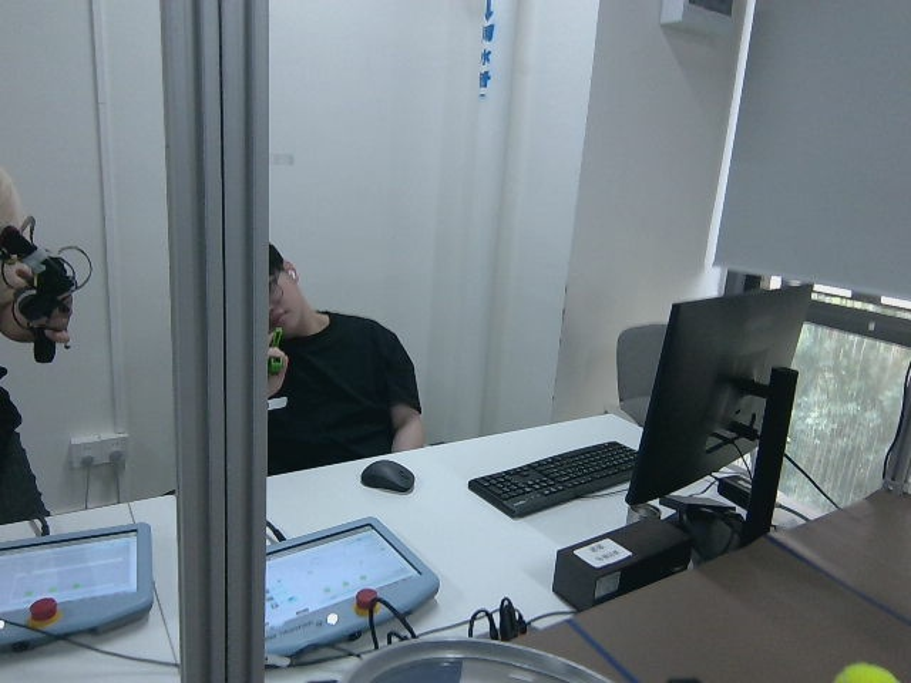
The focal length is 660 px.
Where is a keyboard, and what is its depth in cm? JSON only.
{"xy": [527, 490], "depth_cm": 128.1}
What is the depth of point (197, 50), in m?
0.421
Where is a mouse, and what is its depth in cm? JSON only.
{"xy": [385, 475], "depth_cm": 127.6}
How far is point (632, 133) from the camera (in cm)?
235.4
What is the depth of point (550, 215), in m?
2.378
